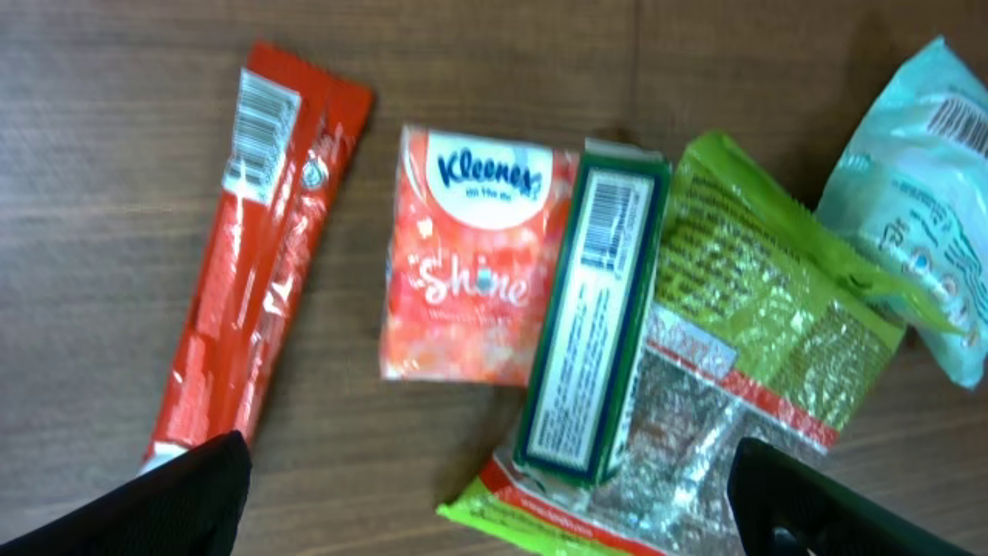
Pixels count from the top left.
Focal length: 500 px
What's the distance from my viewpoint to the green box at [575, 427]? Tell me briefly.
0.14 meters.
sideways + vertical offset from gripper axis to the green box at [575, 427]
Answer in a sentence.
Move the gripper 0.02 meters right and 0.03 meters down.
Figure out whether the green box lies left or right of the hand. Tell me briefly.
Right!
